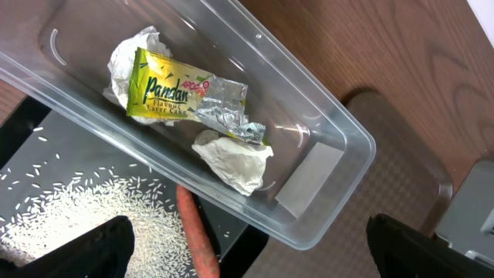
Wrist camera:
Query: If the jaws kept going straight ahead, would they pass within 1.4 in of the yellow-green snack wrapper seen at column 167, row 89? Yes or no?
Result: no
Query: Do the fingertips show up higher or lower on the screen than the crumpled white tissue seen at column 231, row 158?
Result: lower
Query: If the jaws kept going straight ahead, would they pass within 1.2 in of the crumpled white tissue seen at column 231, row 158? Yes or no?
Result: no
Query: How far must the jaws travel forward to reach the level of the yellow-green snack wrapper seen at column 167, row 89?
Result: 15.0 cm
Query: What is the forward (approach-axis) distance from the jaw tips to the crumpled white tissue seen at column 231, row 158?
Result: 15.6 cm
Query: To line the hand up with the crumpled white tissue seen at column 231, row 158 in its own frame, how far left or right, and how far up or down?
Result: left: 1.7 cm, down: 6.1 cm
